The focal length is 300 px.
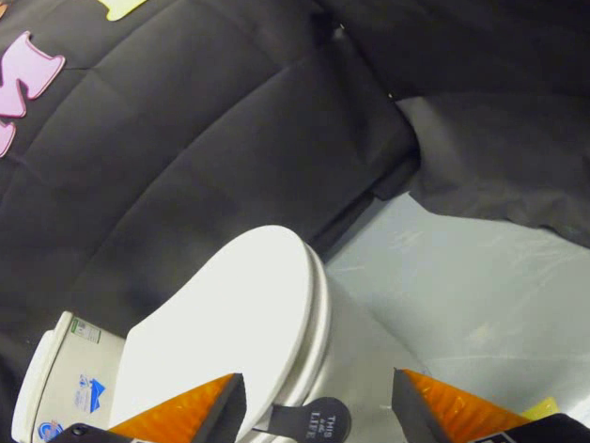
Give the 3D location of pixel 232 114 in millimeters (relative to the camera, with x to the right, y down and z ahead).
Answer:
(-169, -326, 744)

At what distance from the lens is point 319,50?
27.95 inches

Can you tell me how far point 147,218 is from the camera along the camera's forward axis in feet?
2.64

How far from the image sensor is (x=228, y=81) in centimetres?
69.3

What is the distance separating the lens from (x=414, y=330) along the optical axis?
2.375 feet

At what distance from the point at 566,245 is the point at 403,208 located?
0.63 meters

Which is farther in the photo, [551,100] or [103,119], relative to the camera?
[103,119]

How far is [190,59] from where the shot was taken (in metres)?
0.63

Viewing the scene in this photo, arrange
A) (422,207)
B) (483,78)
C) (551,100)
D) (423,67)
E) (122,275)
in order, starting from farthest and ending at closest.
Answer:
(422,207) > (122,275) > (423,67) > (483,78) > (551,100)

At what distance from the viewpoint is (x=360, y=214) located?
3.891ft

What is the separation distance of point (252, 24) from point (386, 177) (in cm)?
77.0

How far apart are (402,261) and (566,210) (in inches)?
21.80

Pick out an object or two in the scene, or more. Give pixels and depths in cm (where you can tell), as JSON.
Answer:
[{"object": "pale grey floor", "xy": [519, 305], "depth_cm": 56.2}, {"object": "white tank", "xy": [63, 375]}, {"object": "white toilet", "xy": [331, 342]}]

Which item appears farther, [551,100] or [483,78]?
[483,78]

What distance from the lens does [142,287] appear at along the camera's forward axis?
0.90 metres

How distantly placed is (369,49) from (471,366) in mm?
946

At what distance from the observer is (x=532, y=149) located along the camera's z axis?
522 mm

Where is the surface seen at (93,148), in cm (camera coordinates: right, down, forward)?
(-54.9, -23.8, 66.0)
